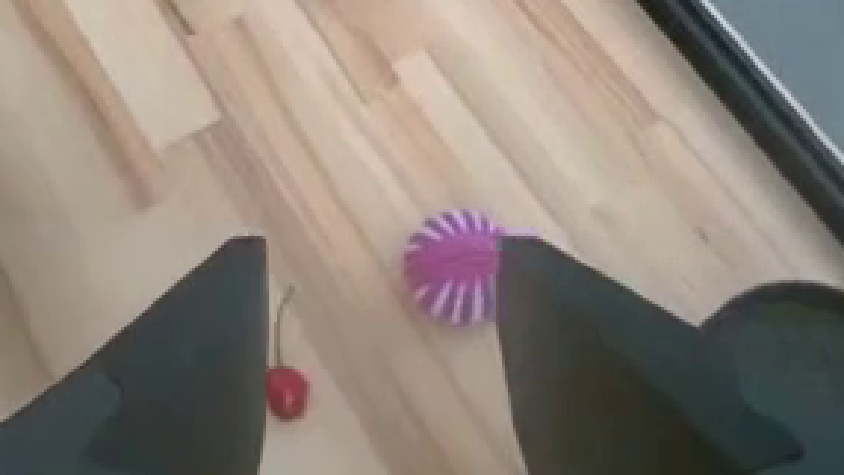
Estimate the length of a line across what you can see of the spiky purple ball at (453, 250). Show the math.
Physical size ≈ 5.3 cm
Endpoints: (443, 322), (459, 211)
Apparent size = √((459 - 443)² + (322 - 211)²) = 112 px
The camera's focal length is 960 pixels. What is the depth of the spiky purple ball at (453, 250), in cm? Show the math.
Distance = focal length × physical size / apparent size = 960 × 5.3 / 112 = 45.4 cm
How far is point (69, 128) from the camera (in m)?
0.503
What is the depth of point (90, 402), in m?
0.067
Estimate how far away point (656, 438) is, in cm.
6.9
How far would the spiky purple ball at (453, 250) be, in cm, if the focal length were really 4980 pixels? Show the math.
Distance = focal length × physical size / apparent size = 4980 × 5.3 / 112 = 235.7 cm
